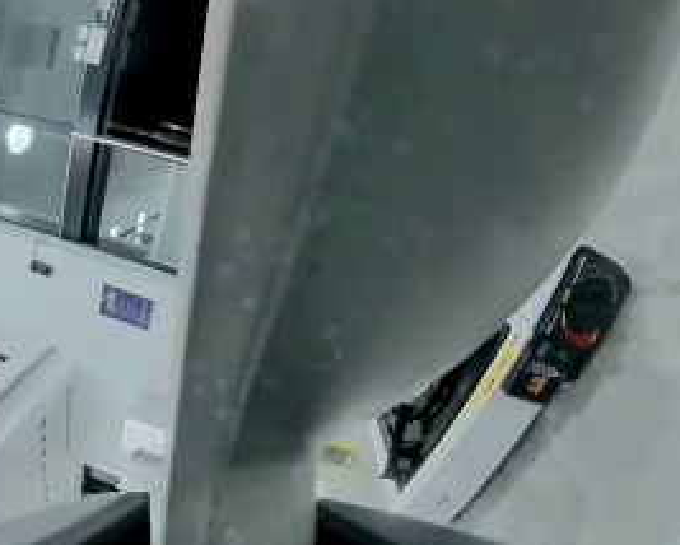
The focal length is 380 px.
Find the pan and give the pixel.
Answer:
(413, 52)

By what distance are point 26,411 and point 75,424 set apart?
90.0 centimetres

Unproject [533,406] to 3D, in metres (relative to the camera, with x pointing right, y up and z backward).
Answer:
(0.186, -0.118, -0.352)

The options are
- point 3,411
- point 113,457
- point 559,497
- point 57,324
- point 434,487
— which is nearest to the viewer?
point 559,497

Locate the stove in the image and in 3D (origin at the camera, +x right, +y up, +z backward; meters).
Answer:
(502,393), at (0.149, -0.103, -0.342)

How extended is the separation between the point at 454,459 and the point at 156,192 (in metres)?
3.04

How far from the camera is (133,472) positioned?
2.92m

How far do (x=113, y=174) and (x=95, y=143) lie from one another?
30.7 centimetres

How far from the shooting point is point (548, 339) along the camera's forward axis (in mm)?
328

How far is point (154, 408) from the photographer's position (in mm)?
2911

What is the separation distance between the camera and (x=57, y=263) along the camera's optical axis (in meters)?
2.54

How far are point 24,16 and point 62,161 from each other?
133.8 cm

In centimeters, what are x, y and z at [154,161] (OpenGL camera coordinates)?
(-141.1, 91.6, -275.9)

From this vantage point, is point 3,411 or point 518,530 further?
point 3,411

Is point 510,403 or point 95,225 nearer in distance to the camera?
point 510,403

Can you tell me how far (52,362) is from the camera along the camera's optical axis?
2692 millimetres

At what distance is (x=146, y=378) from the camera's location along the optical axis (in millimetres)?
2912

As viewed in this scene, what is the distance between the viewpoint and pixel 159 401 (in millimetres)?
2963

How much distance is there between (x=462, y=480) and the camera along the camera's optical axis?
0.37 m
